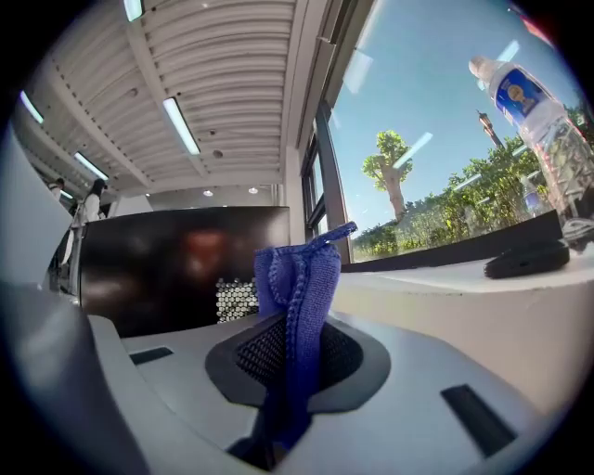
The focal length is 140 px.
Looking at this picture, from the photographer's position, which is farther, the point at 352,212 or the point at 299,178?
the point at 299,178

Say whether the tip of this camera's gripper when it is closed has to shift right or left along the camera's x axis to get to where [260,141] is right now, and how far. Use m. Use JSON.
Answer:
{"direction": "left", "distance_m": 0.847}

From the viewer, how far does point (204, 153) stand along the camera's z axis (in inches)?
102.77

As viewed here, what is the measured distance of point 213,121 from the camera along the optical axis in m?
1.90

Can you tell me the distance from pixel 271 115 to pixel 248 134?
25.04 inches

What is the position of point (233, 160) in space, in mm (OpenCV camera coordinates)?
(-1664, -1946, 3038)

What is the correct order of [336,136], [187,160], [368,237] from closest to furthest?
[368,237], [336,136], [187,160]

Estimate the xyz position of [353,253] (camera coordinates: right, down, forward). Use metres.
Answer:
(0.382, 0.107, 0.975)

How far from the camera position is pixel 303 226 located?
2.08 m

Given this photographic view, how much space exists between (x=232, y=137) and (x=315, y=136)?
6.622 feet

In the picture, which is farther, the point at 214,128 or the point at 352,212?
the point at 214,128

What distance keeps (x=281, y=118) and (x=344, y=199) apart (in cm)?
228.1

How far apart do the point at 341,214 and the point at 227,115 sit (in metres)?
2.73

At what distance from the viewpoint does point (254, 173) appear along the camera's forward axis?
350.9 centimetres

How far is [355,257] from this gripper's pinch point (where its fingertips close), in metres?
0.93

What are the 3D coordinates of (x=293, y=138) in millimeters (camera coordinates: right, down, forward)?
(-120, -1855, 2266)

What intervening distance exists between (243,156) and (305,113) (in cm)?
188.9

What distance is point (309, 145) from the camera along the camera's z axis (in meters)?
1.63

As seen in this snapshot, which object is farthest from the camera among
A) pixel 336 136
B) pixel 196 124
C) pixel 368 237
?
pixel 196 124

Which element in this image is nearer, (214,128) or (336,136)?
(336,136)

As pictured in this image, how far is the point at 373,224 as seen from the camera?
0.80 metres

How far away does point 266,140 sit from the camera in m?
2.59

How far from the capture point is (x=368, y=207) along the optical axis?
0.84m

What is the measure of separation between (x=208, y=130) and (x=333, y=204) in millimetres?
2970

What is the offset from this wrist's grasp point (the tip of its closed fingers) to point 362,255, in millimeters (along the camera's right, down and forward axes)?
(420, 58, 777)

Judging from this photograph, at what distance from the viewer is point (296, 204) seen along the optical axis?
213.7 centimetres
